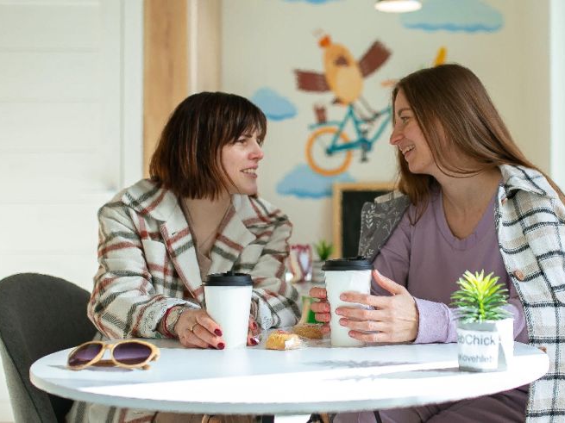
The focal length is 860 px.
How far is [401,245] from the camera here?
2026 millimetres

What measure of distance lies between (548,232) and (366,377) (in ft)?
2.19

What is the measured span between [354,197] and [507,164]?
3.52 m

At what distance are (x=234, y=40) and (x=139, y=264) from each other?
382 centimetres

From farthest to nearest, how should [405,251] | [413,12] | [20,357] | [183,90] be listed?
1. [413,12]
2. [183,90]
3. [405,251]
4. [20,357]

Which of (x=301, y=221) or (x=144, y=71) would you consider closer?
(x=144, y=71)

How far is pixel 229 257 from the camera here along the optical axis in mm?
1999

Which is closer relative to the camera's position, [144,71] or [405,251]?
[405,251]

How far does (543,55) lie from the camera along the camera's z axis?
15.9ft

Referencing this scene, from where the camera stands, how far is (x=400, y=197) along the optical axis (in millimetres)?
2106

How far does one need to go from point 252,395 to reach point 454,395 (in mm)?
268

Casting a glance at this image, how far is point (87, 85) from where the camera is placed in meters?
4.07

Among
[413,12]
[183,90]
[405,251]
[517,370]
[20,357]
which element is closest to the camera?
[517,370]

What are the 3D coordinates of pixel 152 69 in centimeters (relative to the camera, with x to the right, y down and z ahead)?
(-61, -66, 402)

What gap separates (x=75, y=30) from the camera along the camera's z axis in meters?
4.08

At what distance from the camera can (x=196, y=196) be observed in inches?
80.9

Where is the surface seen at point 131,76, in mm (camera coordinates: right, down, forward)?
(-707, -635, 4033)

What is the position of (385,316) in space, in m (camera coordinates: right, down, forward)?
(0.18, 0.18, 1.50)

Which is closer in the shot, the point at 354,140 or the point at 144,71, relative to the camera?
the point at 144,71

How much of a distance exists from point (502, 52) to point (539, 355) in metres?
4.30

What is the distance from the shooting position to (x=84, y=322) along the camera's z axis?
2.15 meters

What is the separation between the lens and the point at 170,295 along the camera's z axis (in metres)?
1.93

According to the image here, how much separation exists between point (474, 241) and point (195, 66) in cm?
268
